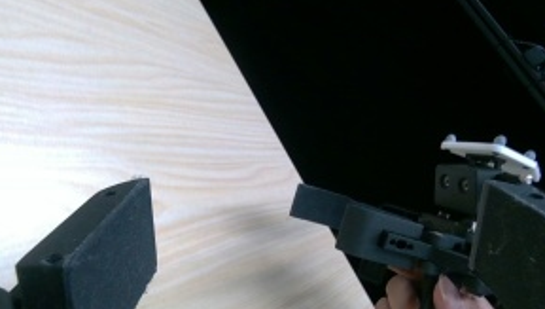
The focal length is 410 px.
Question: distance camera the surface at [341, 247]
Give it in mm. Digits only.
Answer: 199

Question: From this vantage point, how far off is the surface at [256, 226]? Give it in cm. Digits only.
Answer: 32.9

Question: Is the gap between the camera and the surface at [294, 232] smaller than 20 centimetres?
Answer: No.

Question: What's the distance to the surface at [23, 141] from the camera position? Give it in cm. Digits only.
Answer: 21.2

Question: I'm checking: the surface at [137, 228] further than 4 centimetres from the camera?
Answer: Yes.

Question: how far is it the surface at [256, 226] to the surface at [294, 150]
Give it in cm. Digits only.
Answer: 106.9

